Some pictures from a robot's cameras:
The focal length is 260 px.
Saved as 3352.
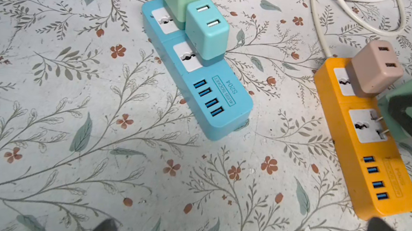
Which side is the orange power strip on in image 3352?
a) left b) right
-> b) right
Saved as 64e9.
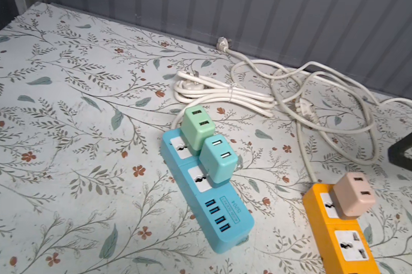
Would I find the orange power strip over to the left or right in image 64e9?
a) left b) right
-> b) right
